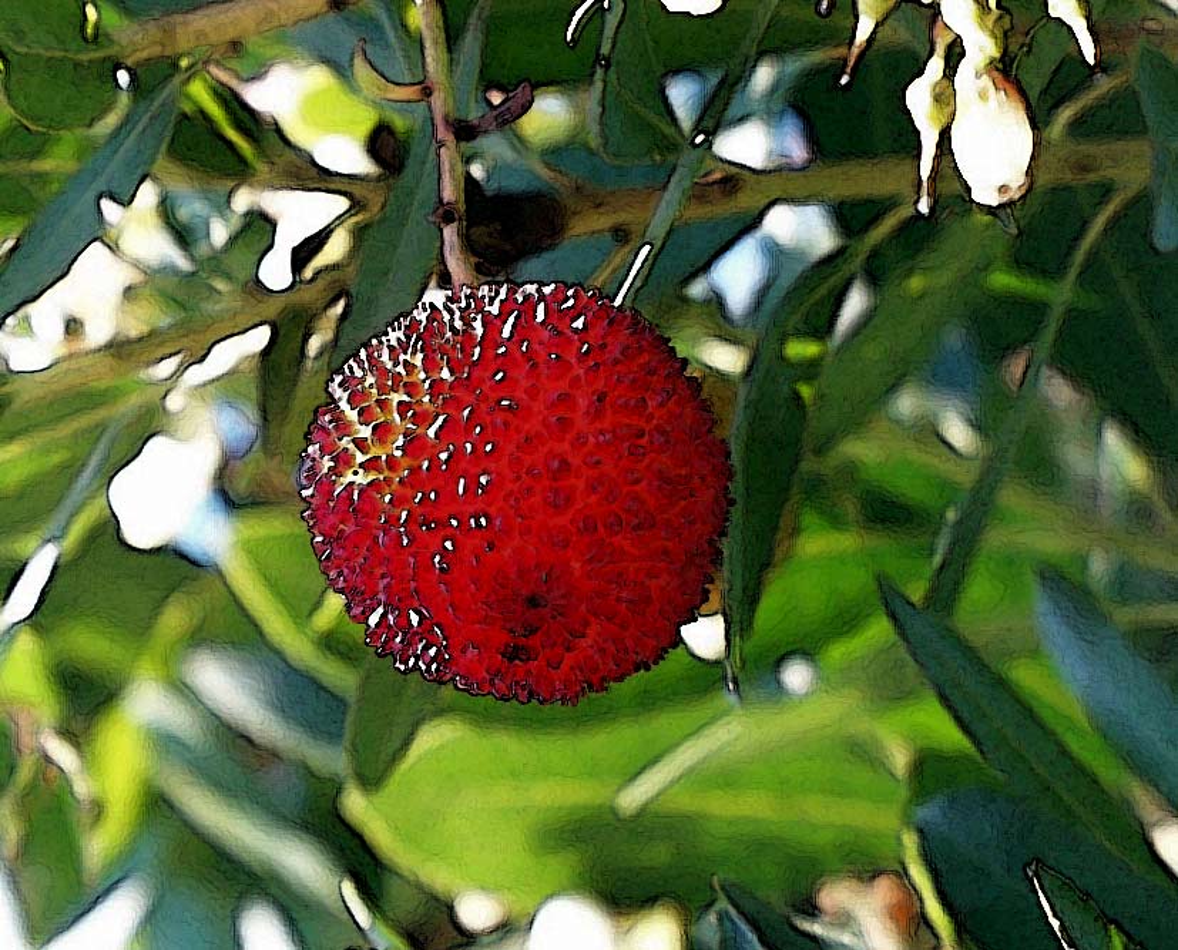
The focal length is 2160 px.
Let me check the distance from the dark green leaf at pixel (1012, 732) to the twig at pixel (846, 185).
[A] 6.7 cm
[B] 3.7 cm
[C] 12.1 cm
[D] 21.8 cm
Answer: B
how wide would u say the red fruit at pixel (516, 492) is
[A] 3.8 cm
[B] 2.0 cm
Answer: B
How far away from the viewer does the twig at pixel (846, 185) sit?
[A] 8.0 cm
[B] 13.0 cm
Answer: B
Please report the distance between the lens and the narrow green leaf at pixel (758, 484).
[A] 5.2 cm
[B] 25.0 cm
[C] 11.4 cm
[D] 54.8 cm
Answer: C
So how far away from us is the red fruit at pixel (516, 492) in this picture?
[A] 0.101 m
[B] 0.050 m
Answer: A
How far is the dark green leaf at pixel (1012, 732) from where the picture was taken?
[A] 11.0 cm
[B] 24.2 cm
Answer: A
